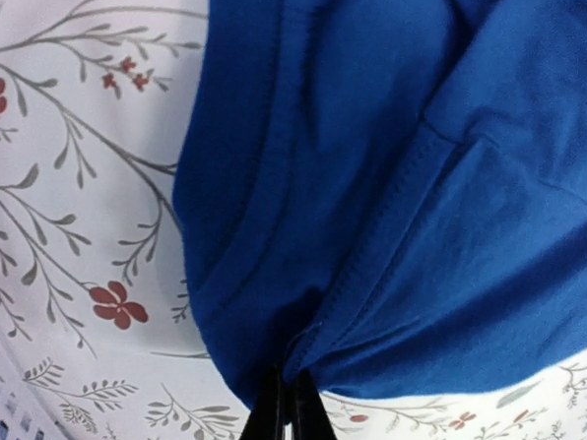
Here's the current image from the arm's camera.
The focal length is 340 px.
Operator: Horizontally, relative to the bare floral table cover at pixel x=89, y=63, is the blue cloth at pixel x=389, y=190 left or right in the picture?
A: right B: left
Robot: A
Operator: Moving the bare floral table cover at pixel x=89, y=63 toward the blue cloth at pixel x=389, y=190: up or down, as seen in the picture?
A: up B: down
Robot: B
